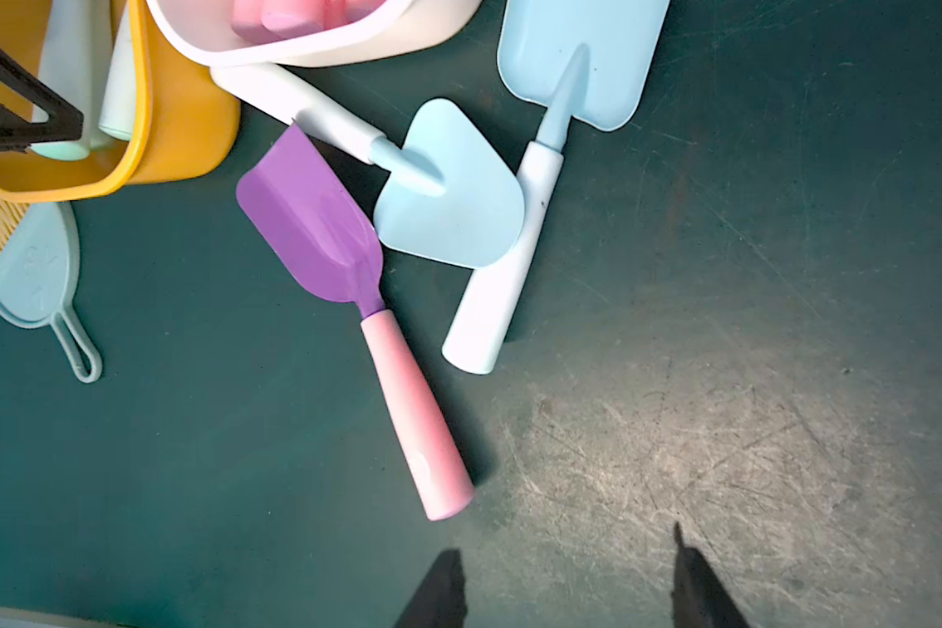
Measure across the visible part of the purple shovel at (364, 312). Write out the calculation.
Physical size ~ 19.8 cm
Endpoints: (268, 152), (473, 492)
Size in the image = sqrt((473 - 268)**2 + (492 - 152)**2) = 397 px
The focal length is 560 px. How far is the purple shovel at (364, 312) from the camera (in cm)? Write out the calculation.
Depth = focal length * physical size / size in the image = 560 * 19.8 / 397 = 27.9 cm
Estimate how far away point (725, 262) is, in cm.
23.8
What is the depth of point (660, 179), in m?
0.24
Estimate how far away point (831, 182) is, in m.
0.22
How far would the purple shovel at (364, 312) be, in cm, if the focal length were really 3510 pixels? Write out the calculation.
Depth = focal length * physical size / size in the image = 3510 * 19.8 / 397 = 175.1 cm
